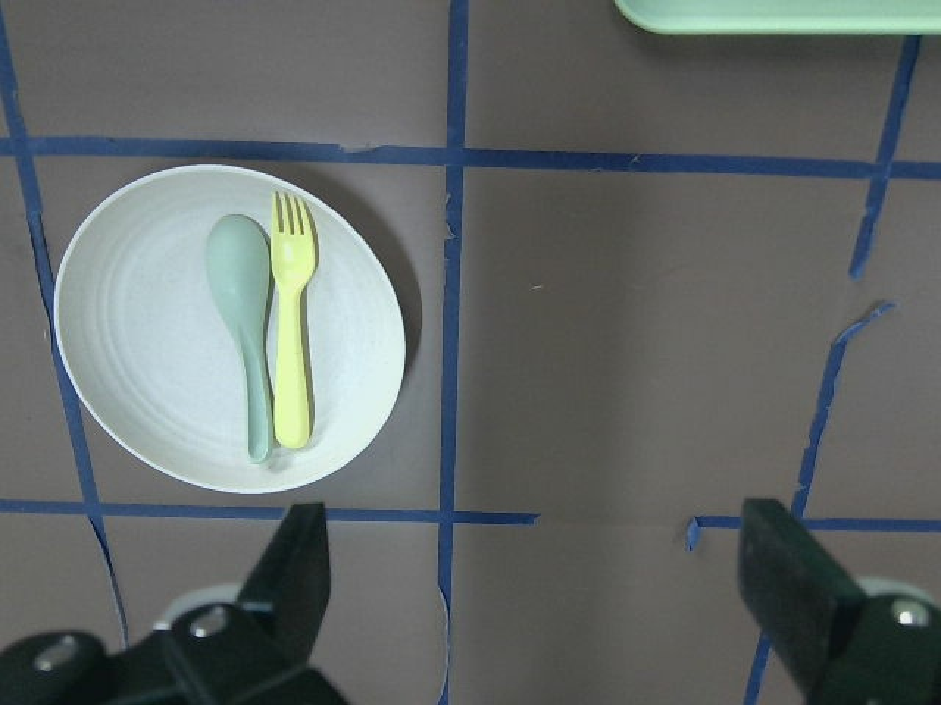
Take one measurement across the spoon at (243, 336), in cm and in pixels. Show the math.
Physical size ≈ 15.1 cm
Opposite edges: (234, 214), (253, 462)
Apparent size = √((253 − 234)² + (462 − 214)²) = 249 px
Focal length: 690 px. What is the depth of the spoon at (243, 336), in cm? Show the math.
Distance from the camera = focal length × physical size / apparent size = 690 × 15.1 / 249 = 41.8 cm
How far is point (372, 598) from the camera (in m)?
0.49
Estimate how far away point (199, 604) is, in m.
0.49
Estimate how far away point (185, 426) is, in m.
0.43
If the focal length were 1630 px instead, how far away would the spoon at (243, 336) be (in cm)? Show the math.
Distance from the camera = focal length × physical size / apparent size = 1630 × 15.1 / 249 = 98.8 cm
